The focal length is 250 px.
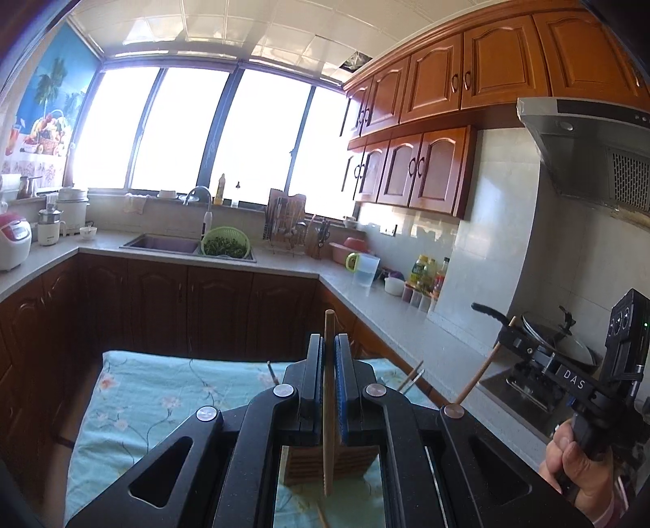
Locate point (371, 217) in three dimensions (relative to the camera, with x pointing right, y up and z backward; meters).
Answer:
(0.345, 0.498, -1.985)

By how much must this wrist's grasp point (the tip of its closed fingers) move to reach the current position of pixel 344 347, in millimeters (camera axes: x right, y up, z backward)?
(7, 4, 22)

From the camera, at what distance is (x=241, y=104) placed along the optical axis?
1568 mm

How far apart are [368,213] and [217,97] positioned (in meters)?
1.585

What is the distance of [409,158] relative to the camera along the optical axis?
4.081 feet

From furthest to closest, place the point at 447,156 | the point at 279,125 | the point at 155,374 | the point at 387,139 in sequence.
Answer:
1. the point at 279,125
2. the point at 387,139
3. the point at 447,156
4. the point at 155,374

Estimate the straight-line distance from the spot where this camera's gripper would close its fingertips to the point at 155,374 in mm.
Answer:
548

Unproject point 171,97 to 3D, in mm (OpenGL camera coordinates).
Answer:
(-1218, 1405, -1280)

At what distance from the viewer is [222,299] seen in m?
1.323

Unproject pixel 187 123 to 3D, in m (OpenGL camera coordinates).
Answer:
(-1.086, 1.193, -1.441)

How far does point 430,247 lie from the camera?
135.3 cm

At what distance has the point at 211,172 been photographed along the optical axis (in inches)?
66.49

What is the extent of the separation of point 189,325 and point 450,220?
60.99 inches

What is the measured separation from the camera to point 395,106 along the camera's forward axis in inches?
47.03

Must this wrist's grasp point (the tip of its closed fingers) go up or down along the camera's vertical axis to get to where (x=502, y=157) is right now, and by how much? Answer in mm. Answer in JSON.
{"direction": "up", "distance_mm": 518}

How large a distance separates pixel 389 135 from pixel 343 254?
2.919ft

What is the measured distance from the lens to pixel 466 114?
785mm

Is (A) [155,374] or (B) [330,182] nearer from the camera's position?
(A) [155,374]

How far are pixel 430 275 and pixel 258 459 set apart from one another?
138.6 cm

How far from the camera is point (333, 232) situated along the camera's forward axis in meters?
2.027

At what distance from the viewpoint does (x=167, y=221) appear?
5.103 feet

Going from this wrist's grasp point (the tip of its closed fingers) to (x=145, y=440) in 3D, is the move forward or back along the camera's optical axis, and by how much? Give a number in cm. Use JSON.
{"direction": "forward", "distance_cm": 15.5}

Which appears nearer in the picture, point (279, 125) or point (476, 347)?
point (476, 347)

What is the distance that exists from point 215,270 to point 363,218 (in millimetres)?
1298

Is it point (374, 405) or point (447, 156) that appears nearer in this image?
point (374, 405)

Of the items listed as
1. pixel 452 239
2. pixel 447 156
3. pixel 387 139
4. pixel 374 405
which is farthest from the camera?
pixel 387 139

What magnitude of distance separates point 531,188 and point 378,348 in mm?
823
